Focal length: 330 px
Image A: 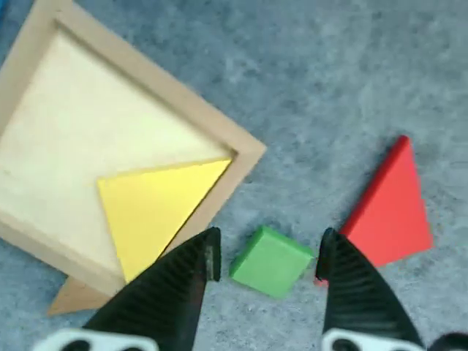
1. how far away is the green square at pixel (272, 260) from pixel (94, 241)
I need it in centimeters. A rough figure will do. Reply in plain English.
Straight-line distance, pixel (94, 241) to the green square at pixel (272, 260): 10 centimetres.
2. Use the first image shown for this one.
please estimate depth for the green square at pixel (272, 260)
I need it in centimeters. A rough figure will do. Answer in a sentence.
The depth of the green square at pixel (272, 260) is 18 centimetres.
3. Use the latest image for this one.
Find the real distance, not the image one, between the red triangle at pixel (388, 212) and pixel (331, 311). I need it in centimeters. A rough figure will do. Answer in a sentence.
The red triangle at pixel (388, 212) and pixel (331, 311) are 11 centimetres apart.
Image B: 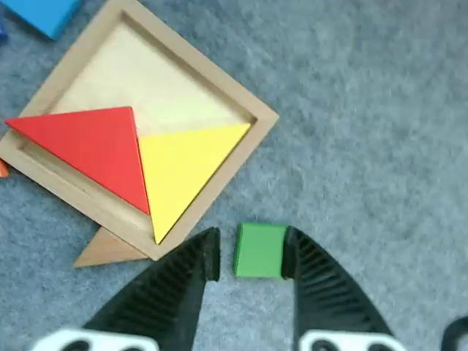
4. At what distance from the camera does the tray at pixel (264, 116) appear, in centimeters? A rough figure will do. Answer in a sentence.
The scene depth at the tray at pixel (264, 116) is 20 centimetres.
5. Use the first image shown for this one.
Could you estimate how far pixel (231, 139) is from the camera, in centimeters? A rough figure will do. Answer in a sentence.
The distance from the camera to pixel (231, 139) is 16 centimetres.
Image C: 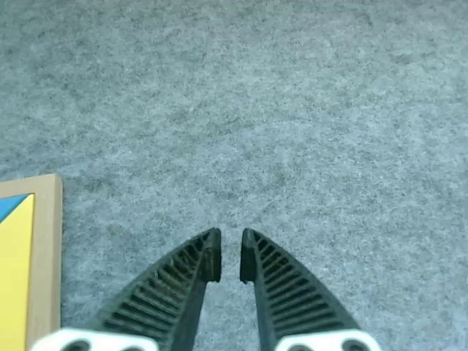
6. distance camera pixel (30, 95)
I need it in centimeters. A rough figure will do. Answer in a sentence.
The range from the camera to pixel (30, 95) is 20 centimetres.
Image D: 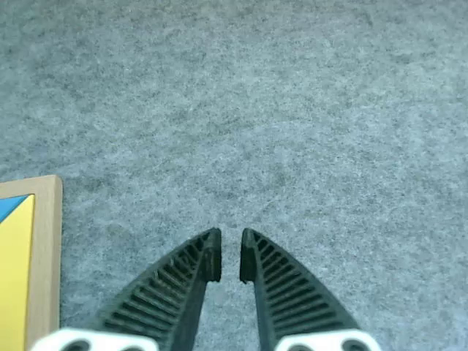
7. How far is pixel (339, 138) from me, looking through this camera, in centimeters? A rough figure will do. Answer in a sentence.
The camera's distance to pixel (339, 138) comes out to 20 centimetres.
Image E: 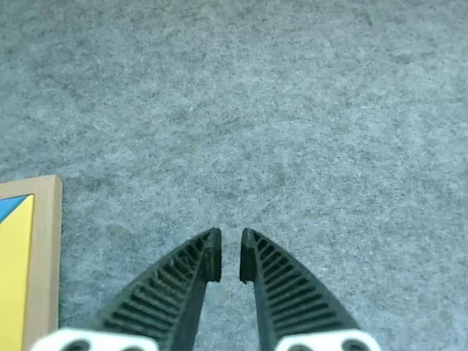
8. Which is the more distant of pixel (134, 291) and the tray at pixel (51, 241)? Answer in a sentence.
From the camera's viewpoint, the farther of pixel (134, 291) and the tray at pixel (51, 241) is the tray at pixel (51, 241).
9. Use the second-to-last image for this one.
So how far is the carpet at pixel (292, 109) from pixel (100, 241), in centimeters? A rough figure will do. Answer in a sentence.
A string stretched from the carpet at pixel (292, 109) to pixel (100, 241) would measure 13 centimetres.
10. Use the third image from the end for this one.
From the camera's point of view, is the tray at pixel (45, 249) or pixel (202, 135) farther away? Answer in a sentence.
Depth comparison of pixel (202, 135) and the tray at pixel (45, 249): the farther is pixel (202, 135).
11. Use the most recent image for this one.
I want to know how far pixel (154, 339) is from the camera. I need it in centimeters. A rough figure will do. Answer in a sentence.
The distance from the camera to pixel (154, 339) is 8 centimetres.
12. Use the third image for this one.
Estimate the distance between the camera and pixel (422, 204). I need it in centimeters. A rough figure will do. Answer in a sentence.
Pixel (422, 204) lies at roughly 18 centimetres from the camera.
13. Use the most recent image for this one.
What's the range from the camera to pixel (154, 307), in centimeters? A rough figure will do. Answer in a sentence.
From the look of it, pixel (154, 307) is 9 centimetres from the camera.
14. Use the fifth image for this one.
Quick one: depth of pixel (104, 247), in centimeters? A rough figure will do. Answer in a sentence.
In camera coordinates, pixel (104, 247) has a depth of 16 centimetres.
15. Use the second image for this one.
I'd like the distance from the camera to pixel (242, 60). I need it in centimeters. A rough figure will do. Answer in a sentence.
The camera sees pixel (242, 60) at a depth of 21 centimetres.
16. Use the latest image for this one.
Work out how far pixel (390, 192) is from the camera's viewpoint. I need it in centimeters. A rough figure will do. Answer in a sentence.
Looking through the camera, pixel (390, 192) is about 18 centimetres away.
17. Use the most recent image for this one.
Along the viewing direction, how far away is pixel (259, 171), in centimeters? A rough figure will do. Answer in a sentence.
Pixel (259, 171) has a depth from the camera of 19 centimetres.
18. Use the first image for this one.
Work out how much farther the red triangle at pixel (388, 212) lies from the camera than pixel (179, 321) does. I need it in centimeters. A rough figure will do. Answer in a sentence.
The red triangle at pixel (388, 212) sits deeper in the scene than pixel (179, 321), by 9 centimetres.
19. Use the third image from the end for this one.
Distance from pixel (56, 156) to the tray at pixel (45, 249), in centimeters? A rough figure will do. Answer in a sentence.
The tray at pixel (45, 249) and pixel (56, 156) are 6 centimetres apart.
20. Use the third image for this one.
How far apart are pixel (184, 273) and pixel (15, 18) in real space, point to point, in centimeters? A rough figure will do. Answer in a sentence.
The estimated distance from pixel (15, 18) to pixel (184, 273) is 24 centimetres.
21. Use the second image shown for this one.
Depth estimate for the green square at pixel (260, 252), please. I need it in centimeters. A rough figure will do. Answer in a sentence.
The estimated depth of the green square at pixel (260, 252) from the camera is 21 centimetres.
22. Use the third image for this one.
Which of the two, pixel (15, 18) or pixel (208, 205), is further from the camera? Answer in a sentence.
Measured from the camera, the farther of pixel (15, 18) and pixel (208, 205) is pixel (15, 18).
